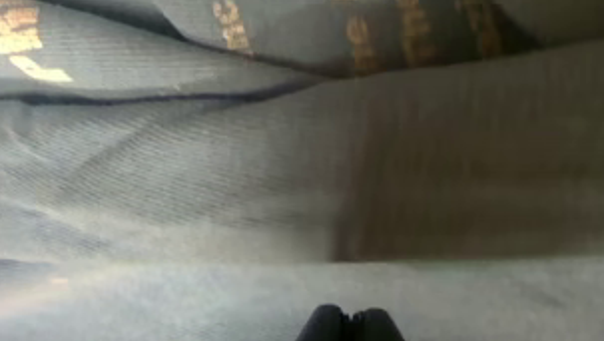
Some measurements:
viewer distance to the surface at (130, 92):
11 cm
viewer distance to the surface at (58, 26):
11 cm
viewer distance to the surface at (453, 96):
9 cm
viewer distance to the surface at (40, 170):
12 cm
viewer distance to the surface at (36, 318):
17 cm
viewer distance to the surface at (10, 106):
13 cm
